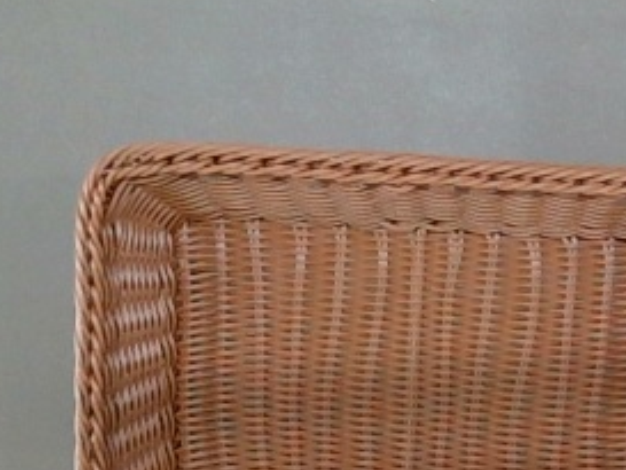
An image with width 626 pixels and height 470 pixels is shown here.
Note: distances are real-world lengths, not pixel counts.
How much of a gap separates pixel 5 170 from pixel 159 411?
6.46 inches

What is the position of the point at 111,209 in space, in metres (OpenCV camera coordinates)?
(-0.101, -0.012, 0.472)

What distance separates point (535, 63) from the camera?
19.61 inches

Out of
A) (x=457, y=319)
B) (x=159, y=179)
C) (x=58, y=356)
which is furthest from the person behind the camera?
(x=58, y=356)

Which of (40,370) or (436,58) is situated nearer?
(436,58)

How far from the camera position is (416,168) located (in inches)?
17.60

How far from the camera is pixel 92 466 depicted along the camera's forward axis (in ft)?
1.550

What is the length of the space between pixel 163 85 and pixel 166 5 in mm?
44

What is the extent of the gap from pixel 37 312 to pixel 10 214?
0.193 feet

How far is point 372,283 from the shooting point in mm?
508

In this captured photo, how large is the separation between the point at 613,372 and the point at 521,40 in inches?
7.73

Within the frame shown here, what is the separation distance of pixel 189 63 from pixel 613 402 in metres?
0.310

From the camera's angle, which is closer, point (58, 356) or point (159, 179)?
point (159, 179)

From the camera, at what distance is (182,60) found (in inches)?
20.64

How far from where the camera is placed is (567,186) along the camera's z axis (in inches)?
17.23

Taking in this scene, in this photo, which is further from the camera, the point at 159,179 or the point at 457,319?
the point at 457,319

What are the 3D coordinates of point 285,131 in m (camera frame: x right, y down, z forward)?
(-0.014, -0.058, 0.518)

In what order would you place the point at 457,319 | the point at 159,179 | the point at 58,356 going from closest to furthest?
the point at 159,179 < the point at 457,319 < the point at 58,356

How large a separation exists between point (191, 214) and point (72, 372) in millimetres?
121

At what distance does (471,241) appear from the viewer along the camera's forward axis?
1.639 feet

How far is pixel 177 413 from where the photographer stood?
524 mm

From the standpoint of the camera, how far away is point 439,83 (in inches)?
19.91

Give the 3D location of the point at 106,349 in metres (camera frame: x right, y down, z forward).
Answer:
(-0.105, 0.060, 0.474)
